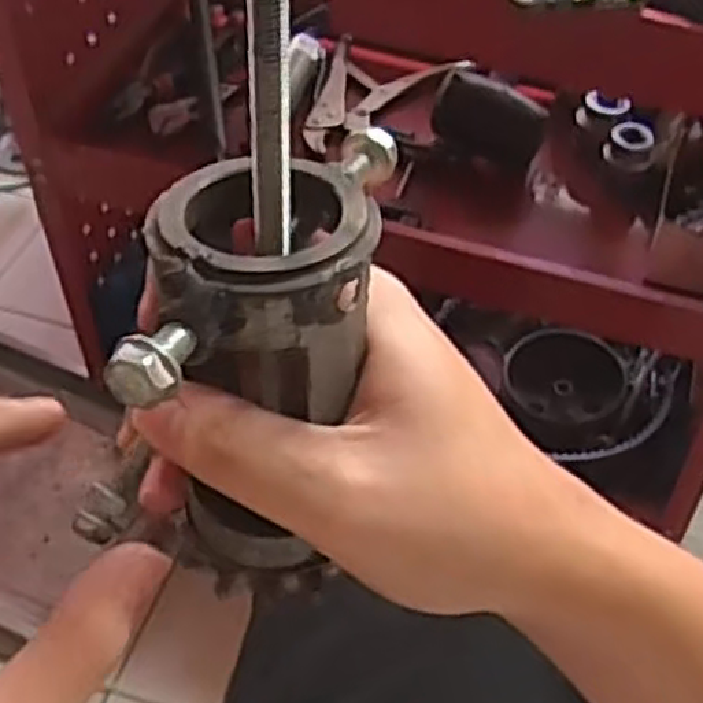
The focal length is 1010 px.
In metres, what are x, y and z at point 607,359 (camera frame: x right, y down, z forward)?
(0.271, 0.009, 1.051)

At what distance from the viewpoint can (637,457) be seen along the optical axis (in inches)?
39.09

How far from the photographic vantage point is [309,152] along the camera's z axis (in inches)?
37.78

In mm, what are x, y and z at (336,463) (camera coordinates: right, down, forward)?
(-3, 25, 227)

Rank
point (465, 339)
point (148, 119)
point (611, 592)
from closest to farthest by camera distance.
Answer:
point (611, 592)
point (148, 119)
point (465, 339)

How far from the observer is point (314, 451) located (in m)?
0.229

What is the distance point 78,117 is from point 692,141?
1.815ft

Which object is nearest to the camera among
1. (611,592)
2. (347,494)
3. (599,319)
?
(347,494)

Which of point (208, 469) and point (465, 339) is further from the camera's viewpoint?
point (465, 339)

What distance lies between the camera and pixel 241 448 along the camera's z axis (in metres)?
0.233

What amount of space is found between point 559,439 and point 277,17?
2.920 ft

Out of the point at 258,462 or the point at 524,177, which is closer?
the point at 258,462

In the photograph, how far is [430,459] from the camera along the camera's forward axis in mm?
230

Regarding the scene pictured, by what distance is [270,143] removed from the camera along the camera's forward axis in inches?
8.17

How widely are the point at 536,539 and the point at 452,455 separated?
3.1 centimetres

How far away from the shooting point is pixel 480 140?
3.001 feet

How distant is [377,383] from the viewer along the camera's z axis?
0.768ft

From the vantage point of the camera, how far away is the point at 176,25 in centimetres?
104.8

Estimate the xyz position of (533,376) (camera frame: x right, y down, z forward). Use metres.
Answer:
(0.194, 0.026, 1.065)

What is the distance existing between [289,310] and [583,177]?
0.788 metres

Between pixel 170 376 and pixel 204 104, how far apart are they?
0.813 meters

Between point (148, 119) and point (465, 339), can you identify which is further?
point (465, 339)

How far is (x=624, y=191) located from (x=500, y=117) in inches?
5.33
